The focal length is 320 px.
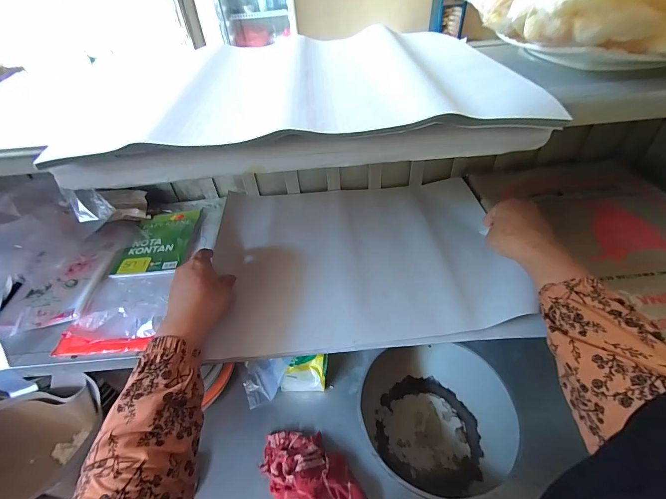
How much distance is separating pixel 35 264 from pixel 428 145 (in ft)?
1.982

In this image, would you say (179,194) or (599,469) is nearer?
(599,469)

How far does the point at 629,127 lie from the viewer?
606 millimetres

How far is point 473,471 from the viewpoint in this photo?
766 millimetres

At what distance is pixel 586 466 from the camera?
274mm

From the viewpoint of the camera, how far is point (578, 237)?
0.469 meters

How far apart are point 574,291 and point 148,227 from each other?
2.079 feet

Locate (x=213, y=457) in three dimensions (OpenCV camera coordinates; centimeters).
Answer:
(-25.6, 44.5, 68.6)

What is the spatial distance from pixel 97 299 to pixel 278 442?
0.462m

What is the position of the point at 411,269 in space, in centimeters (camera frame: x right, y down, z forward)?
(11.3, 2.8, 45.8)

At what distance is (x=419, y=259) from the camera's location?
47.2 centimetres

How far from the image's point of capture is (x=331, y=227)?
54.4cm

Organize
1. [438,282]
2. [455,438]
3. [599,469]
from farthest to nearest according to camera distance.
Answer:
[455,438], [438,282], [599,469]

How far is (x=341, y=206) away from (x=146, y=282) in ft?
1.097

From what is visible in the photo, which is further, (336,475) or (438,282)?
(336,475)

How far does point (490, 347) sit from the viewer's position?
835 mm

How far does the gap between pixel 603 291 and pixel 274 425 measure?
0.685 metres

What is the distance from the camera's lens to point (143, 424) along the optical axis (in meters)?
0.286

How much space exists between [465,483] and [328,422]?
360 mm

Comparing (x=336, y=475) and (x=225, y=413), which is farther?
(x=225, y=413)

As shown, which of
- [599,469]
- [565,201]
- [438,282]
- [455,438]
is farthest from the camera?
[455,438]

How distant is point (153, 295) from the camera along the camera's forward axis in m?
0.451

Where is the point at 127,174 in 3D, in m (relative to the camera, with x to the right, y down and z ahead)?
(-0.183, -0.067, 0.286)
